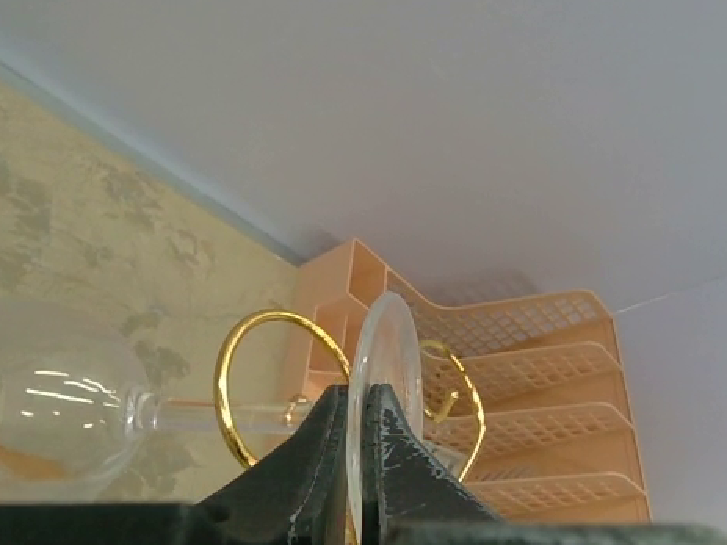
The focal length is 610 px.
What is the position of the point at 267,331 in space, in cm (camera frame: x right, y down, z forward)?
(-10.5, 6.5, 67.5)

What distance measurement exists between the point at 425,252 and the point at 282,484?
0.71m

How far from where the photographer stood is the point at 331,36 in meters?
0.54

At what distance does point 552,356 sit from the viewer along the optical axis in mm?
738

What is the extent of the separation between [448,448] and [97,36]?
575mm

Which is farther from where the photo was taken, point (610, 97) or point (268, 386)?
point (268, 386)

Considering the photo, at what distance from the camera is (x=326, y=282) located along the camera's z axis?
0.71 m

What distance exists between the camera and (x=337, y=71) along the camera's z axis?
0.56 metres

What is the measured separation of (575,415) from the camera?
68.4 cm

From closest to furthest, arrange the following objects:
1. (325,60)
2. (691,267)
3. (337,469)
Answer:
(337,469)
(325,60)
(691,267)

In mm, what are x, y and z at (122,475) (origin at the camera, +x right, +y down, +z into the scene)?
(-193, 163, 492)

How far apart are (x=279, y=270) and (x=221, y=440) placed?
0.748 ft

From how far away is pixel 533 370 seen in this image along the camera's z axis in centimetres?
75.6

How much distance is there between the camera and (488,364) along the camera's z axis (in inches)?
29.84

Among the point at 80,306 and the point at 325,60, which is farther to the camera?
the point at 325,60

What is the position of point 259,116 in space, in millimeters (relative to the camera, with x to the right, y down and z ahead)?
(-102, -153, 610)

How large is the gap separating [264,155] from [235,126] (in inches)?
1.85

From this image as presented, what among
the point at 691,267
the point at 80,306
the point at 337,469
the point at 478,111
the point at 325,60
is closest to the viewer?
the point at 337,469

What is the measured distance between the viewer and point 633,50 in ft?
1.77

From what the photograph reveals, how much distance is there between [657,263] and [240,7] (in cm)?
61.5

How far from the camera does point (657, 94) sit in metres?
0.58

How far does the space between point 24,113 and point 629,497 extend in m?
0.71

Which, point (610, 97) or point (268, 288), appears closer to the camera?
point (610, 97)
